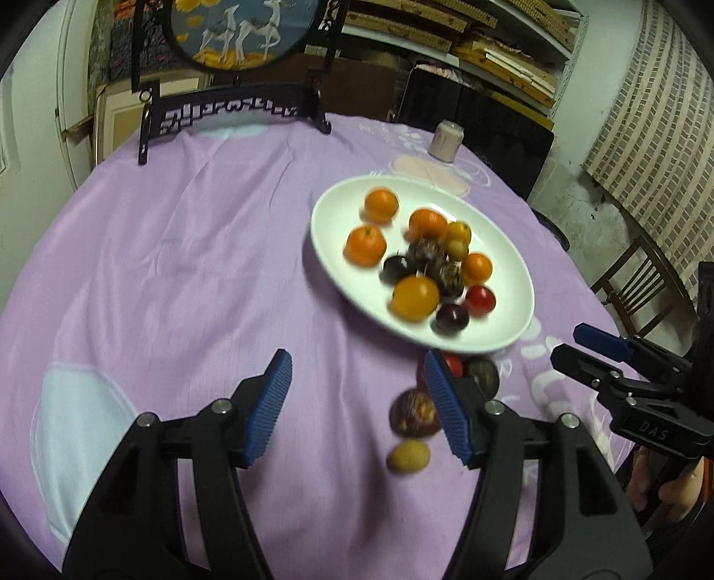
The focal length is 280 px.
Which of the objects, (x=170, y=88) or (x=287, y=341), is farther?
(x=170, y=88)

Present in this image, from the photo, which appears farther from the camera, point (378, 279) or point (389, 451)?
point (378, 279)

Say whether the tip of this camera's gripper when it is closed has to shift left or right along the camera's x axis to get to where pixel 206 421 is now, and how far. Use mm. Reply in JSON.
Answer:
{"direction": "left", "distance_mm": 44}

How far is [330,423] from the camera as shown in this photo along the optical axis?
162 mm

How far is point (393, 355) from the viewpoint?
21.2 cm

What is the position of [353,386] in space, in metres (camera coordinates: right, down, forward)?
(-0.003, 0.072, 0.184)

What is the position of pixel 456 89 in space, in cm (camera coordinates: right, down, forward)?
(45.4, -88.2, 96.0)

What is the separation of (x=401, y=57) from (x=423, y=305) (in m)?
1.35

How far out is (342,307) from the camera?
0.23 meters

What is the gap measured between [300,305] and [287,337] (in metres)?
0.03

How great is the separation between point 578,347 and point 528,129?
55.88 inches

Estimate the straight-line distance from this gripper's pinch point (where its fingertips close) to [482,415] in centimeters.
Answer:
7.2

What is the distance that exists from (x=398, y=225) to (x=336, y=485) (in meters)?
0.28

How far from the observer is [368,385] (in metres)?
0.19

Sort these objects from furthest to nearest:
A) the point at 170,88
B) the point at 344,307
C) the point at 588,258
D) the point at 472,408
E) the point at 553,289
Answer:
the point at 588,258 → the point at 170,88 → the point at 553,289 → the point at 344,307 → the point at 472,408

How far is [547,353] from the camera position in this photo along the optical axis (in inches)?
9.85

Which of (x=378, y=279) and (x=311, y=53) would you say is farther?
(x=311, y=53)

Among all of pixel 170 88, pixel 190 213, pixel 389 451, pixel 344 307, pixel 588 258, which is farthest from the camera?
pixel 588 258

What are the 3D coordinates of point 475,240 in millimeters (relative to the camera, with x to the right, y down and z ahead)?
(158, -57, 338)

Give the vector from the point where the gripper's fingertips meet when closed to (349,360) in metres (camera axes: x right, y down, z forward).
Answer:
(-0.005, 0.022, 0.067)

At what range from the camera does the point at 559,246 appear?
1.389 ft

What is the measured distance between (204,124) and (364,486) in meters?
0.60

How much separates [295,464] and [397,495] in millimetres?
69

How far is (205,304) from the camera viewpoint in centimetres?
19.5

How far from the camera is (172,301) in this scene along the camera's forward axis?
0.615ft

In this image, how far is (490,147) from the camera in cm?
118.9

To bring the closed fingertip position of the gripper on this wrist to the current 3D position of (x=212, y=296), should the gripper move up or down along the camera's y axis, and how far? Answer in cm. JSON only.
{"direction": "up", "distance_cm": 2.4}
